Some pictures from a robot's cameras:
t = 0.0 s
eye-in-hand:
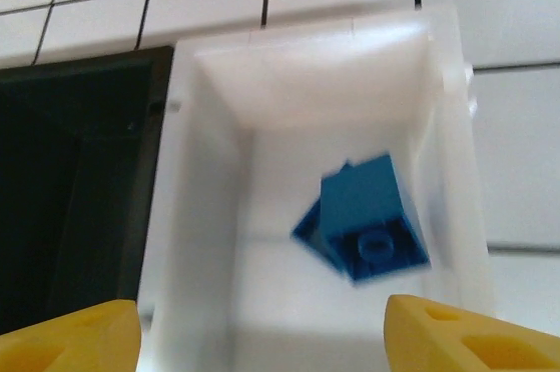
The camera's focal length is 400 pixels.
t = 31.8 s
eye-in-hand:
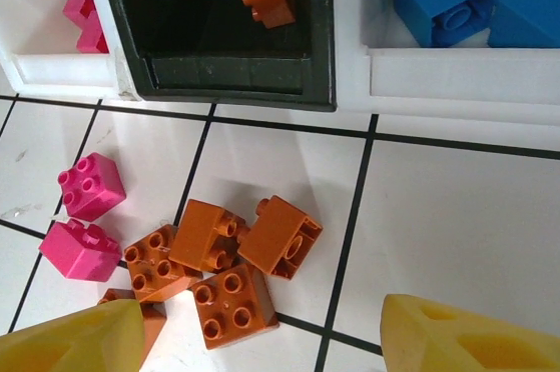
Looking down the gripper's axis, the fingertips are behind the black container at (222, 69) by 140 mm.
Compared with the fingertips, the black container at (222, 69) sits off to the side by 17 mm to the left.
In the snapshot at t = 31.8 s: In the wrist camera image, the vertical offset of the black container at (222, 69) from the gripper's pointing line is 29 mm up.
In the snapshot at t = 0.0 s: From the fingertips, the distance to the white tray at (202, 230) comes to 94 mm.
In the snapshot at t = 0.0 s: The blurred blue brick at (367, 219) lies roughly 77 mm from the fingertips.
